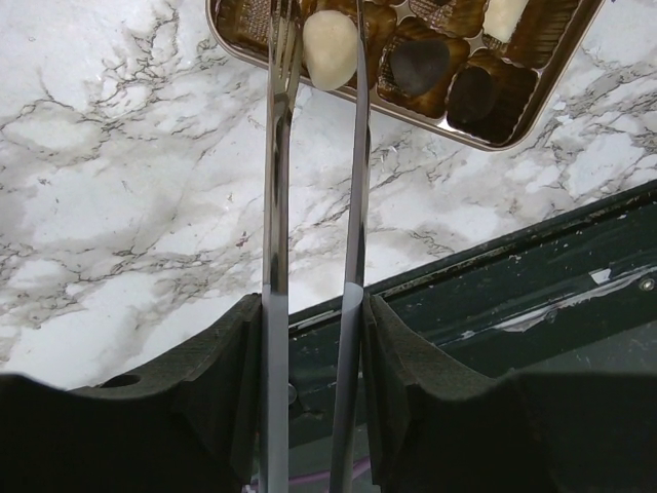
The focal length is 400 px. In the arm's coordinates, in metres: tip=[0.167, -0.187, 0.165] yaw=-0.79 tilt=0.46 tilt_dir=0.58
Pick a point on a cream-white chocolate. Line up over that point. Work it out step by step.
Cream-white chocolate: pixel (330, 31)
Going straight down, the gripper lands at: (301, 188)
Error right in the image ≈ 0.012 m
Error up in the image ≈ 0.093 m
Image right, in the arm's axes = (cos(yaw), sin(yaw)) = (cos(-0.79), sin(-0.79)) = (0.704, -0.710)
Image up, in the arm's axes = (-sin(yaw), cos(yaw)) = (0.710, 0.704)
Move = error right · image right + error up · image up = 0.012 · (0.704, -0.710) + 0.093 · (0.710, 0.704) = (0.074, 0.057) m
Goal = tip + move = (0.167, -0.187) + (0.074, 0.057) = (0.241, -0.130) m
Distance to move = √(0.074² + 0.057²) = 0.093 m
Lined up already (within 0.02 m)? 0.093 ≥ 0.02, so no
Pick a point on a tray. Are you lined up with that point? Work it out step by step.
Tray: pixel (528, 66)
Going straight down, the gripper lands at: (301, 188)
Error right in the image ≈ 0.127 m
Error up in the image ≈ 0.081 m
Image right, in the arm's axes = (cos(yaw), sin(yaw)) = (cos(-0.79), sin(-0.79)) = (0.704, -0.710)
Image up, in the arm's axes = (-sin(yaw), cos(yaw)) = (0.710, 0.704)
Move = error right · image right + error up · image up = 0.127 · (0.704, -0.710) + 0.081 · (0.710, 0.704) = (0.147, -0.033) m
Goal = tip + move = (0.167, -0.187) + (0.147, -0.033) = (0.314, -0.220) m
Distance to move = √(0.147² + (-0.033)²) = 0.151 m
Lined up (within 0.02 m)? 0.151 ≥ 0.02, so no
